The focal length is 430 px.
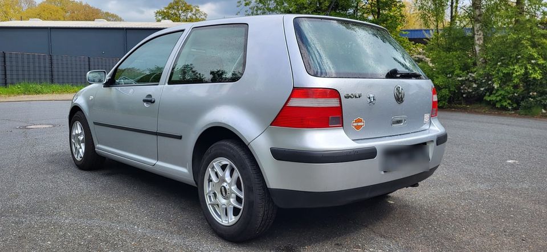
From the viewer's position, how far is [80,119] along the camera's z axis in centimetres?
517

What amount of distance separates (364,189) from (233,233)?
95 centimetres

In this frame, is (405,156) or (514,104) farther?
(514,104)

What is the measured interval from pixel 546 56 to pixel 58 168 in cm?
1555

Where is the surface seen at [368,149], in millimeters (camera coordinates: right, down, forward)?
(616, 155, 2809)

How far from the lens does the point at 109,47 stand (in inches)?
1191

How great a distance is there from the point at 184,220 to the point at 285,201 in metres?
1.12

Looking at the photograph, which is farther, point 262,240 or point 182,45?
point 182,45

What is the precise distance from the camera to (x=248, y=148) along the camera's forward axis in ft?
9.65

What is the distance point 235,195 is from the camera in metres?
3.04

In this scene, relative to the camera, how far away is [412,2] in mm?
20578

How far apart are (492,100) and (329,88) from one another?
1548 centimetres

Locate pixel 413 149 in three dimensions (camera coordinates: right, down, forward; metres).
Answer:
(1.02, 0.17, 3.16)

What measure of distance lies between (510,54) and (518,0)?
2.81 metres

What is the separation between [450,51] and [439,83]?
2.25m

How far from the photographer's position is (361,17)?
21.8 metres

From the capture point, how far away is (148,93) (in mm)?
3910

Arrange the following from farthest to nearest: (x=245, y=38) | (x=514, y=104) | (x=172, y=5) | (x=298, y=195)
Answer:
(x=172, y=5) → (x=514, y=104) → (x=245, y=38) → (x=298, y=195)

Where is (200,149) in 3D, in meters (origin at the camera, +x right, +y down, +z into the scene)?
(-0.57, 0.19, 3.41)

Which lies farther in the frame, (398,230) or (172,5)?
(172,5)

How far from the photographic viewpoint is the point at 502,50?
1569 cm

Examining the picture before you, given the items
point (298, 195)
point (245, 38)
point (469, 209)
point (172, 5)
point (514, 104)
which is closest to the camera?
point (298, 195)

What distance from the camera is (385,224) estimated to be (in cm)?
348
